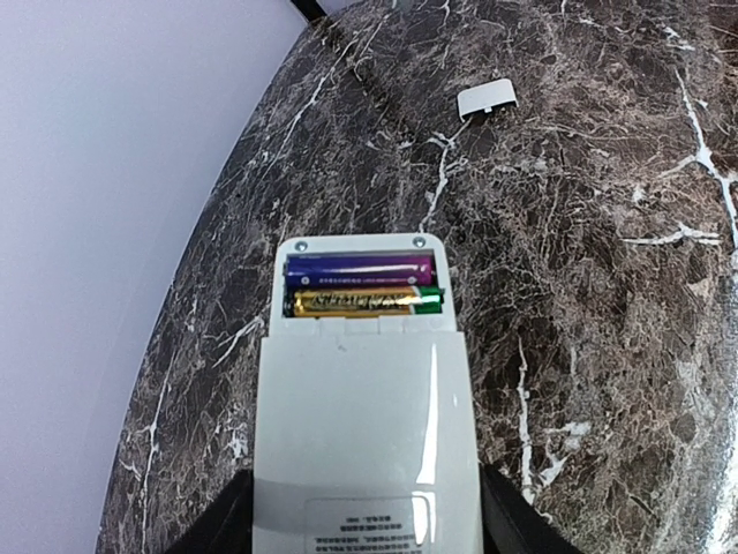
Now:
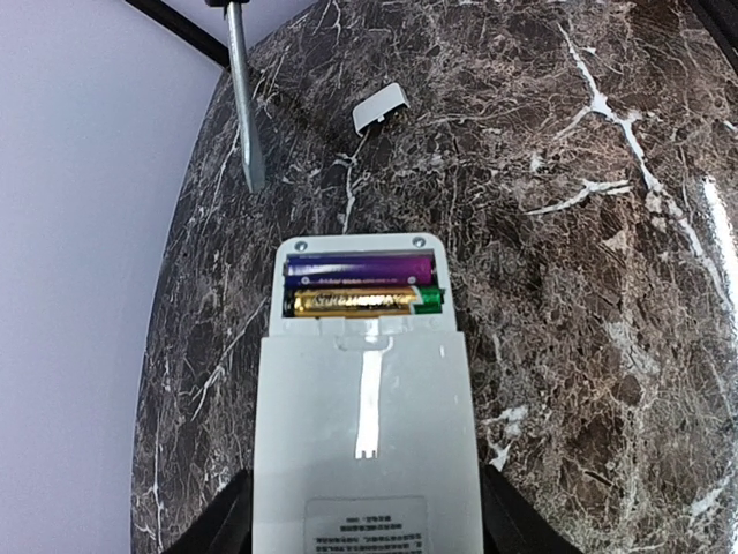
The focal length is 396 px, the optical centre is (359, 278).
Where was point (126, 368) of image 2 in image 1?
[146, 298]
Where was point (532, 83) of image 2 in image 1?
[644, 118]
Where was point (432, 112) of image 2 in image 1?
[542, 118]
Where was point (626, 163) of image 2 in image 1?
[720, 218]
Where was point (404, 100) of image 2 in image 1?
[514, 99]
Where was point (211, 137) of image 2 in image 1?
[287, 85]
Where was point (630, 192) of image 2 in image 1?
[718, 245]
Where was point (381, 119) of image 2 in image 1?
[488, 110]
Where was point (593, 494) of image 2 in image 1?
[633, 519]
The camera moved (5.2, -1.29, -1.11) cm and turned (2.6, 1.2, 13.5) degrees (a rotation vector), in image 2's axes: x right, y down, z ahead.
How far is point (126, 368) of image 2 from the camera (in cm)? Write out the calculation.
In image 1: (146, 298)
Lens distortion: too large to triangulate
Depth by eye ≈ 51.4 cm
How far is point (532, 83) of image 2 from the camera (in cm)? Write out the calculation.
In image 1: (644, 118)
Lens distortion: too large to triangulate
Depth by eye ≈ 26.0 cm
